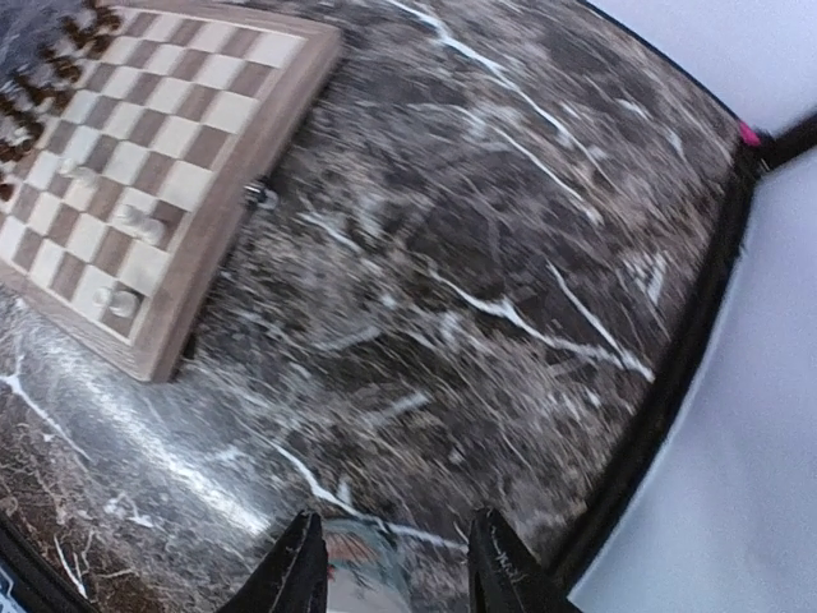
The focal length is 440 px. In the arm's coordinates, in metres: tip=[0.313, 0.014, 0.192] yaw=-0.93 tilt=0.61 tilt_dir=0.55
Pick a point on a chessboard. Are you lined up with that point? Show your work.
Chessboard: at (166, 102)
Spot straight below the gripper: (381, 434)
Error right in the picture: about -0.163 m
Error up in the picture: about 0.234 m
Picture right, in the arm's axes = (cos(yaw), sin(yaw)) = (cos(-0.93), sin(-0.93)) = (0.598, -0.802)
Picture up, in the arm's axes = (-sin(yaw), cos(yaw)) = (0.802, 0.598)
Move = error right * picture right + error up * picture up = -0.163 * (0.598, -0.802) + 0.234 * (0.802, 0.598) = (0.090, 0.271) m
Goal = tip + move = (0.313, 0.014) + (0.090, 0.271) = (0.403, 0.285) m
Length of the move = sqrt(0.090^2 + 0.271^2) = 0.286 m
Lined up (within 0.02 m)? 0.286 >= 0.02, so no
